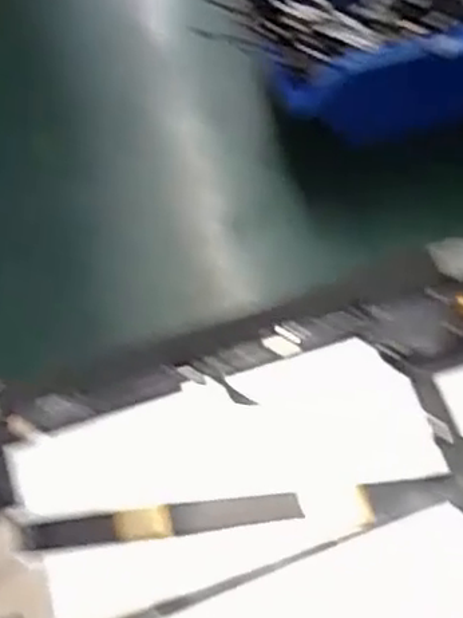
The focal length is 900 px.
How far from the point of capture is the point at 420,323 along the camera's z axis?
0.322 m

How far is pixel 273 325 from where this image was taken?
327 millimetres

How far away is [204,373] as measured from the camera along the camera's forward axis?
12.70 inches

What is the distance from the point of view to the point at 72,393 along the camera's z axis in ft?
1.056

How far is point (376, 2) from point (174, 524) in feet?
0.860

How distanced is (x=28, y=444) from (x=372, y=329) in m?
0.129

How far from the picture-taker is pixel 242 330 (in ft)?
1.074

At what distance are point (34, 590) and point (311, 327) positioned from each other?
132mm

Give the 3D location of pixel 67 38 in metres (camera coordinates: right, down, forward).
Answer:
(-0.099, -0.163, 0.581)

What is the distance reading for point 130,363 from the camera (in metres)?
0.326

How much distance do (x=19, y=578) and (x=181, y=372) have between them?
0.090 meters

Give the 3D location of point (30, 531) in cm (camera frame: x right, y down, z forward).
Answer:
(-6.7, 7.5, 29.7)

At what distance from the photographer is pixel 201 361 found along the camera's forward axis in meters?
0.324

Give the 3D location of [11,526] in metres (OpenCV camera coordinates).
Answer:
(-0.074, 0.073, 0.299)

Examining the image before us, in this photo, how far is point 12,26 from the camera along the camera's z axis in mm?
585

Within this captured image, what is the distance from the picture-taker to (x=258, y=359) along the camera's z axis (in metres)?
0.325
